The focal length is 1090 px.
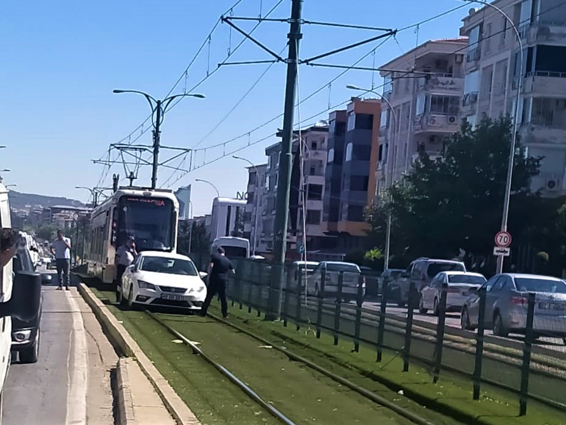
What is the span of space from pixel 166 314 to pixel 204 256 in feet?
53.8

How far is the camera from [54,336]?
19.7 m

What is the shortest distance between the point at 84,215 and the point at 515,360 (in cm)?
4984

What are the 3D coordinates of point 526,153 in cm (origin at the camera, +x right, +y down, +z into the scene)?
(1304, -315, 5838)

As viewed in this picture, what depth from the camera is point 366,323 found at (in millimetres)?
17953

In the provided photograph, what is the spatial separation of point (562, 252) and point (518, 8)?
49.7 ft

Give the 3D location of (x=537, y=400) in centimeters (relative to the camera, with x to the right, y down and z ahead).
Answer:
(271, 200, 1161)

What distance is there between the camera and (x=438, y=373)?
1452 centimetres

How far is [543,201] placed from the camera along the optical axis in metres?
52.7

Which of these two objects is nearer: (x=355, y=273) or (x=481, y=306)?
(x=481, y=306)

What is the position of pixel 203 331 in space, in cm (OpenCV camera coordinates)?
(-162, 243, 2223)

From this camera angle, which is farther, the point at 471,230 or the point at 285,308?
the point at 471,230

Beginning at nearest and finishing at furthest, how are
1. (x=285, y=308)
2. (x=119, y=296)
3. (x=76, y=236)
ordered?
(x=285, y=308) → (x=119, y=296) → (x=76, y=236)

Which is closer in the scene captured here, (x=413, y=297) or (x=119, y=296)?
(x=413, y=297)

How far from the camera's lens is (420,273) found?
40.7m

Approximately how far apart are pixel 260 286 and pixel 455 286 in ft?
18.1

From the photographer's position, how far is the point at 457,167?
53.3 meters

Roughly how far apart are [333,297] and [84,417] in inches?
385

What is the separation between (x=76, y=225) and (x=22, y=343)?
60.3m

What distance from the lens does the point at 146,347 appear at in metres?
18.0

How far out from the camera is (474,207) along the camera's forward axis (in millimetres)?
52844

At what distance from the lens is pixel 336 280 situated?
20.5 meters

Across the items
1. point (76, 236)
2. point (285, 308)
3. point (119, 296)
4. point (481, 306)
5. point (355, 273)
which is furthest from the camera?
point (76, 236)
